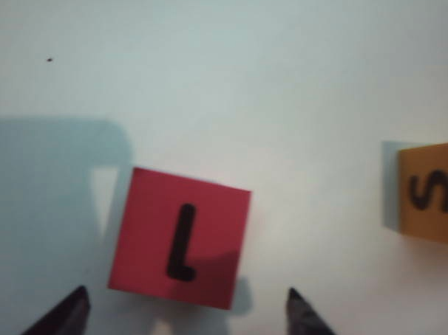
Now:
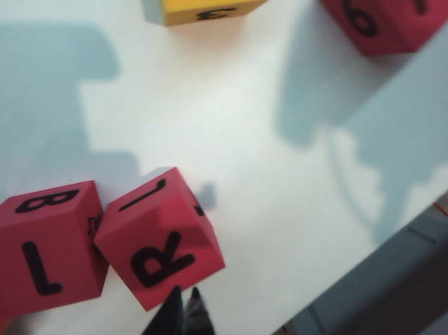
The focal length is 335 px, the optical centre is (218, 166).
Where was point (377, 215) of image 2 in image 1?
out of view
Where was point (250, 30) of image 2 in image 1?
out of view
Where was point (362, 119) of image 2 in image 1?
out of view
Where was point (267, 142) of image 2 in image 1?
out of view
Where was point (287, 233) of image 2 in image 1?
out of view
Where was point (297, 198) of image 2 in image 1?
out of view
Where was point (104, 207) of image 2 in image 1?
out of view
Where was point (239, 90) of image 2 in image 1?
out of view
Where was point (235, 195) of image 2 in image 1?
out of view
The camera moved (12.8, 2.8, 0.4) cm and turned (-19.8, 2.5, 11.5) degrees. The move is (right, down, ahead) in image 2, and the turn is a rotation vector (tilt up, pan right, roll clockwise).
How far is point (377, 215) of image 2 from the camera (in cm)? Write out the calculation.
In image 1: out of view, so can't triangulate
Depth by eye: about 25.5 cm
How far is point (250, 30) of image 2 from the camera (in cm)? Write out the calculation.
In image 1: out of view, so can't triangulate
Depth by eye: about 20.8 cm
